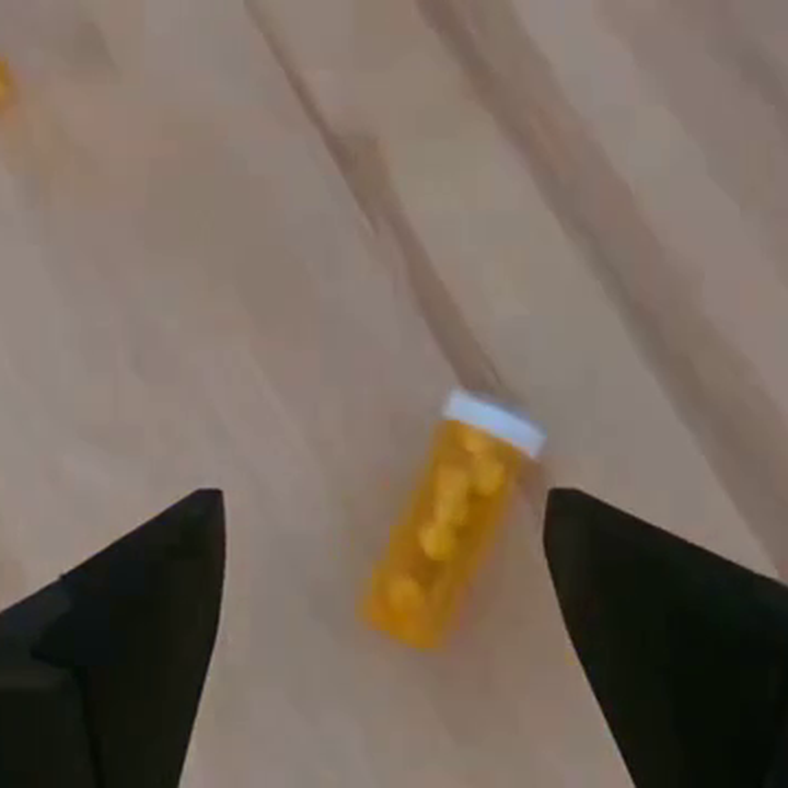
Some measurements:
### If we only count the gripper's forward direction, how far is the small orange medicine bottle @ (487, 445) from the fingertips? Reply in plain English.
Around 2.6 inches to go.

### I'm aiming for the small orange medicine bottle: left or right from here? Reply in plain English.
I'm going with right.

